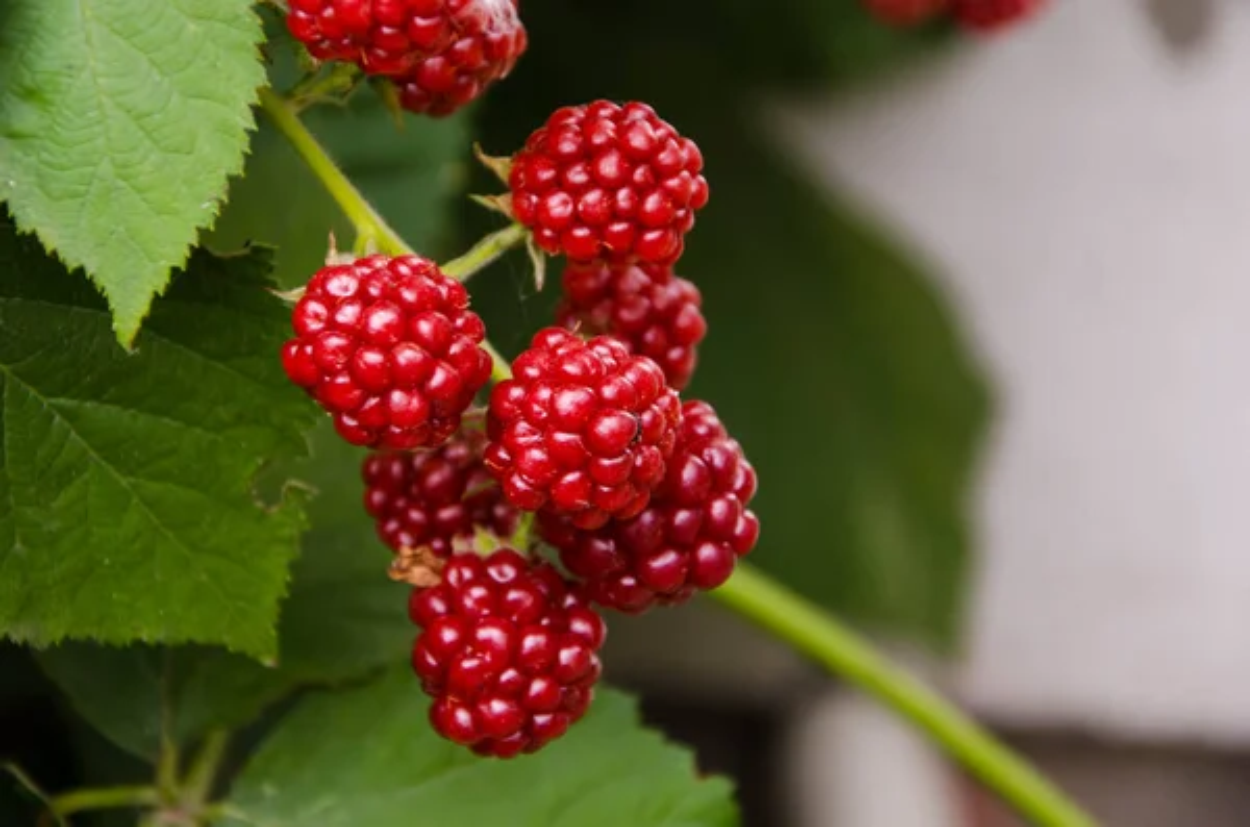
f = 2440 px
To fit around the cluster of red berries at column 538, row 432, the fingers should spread 4.5 centimetres.
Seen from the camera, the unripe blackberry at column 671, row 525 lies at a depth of 23.6 centimetres.
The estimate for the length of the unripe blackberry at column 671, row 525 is 2.0 centimetres.
